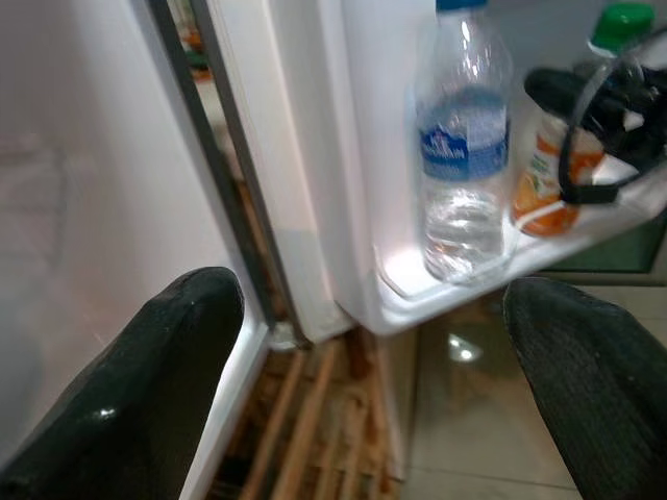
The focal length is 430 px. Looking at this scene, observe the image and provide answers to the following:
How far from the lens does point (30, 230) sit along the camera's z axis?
1.208ft

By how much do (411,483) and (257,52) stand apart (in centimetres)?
88.2

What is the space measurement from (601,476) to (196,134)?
28.9 centimetres

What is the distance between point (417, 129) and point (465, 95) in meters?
0.040

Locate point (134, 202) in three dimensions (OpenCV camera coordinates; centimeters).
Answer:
(-16.2, -3.8, 33.9)

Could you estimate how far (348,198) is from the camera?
26.7cm

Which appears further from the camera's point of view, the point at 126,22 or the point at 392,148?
the point at 392,148

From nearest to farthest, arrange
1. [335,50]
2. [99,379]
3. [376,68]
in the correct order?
1. [99,379]
2. [335,50]
3. [376,68]

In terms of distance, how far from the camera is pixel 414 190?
33.1cm

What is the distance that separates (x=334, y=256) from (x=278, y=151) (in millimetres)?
90

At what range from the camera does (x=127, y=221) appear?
353 millimetres

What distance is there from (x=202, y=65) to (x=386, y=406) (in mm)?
607

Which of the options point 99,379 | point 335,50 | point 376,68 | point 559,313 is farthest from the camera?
point 376,68

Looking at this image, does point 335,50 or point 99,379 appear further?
point 335,50

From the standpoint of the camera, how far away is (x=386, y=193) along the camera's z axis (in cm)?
32.8

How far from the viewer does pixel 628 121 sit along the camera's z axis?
26.8cm

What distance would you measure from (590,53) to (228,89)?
232 millimetres

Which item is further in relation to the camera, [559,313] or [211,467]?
[211,467]

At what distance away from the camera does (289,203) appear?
31.0 cm

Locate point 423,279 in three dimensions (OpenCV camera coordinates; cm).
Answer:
(7.2, 2.5, 35.4)

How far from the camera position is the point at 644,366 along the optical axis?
62mm

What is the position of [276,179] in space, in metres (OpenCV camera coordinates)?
(-0.042, -0.050, 0.298)

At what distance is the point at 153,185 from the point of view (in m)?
0.324
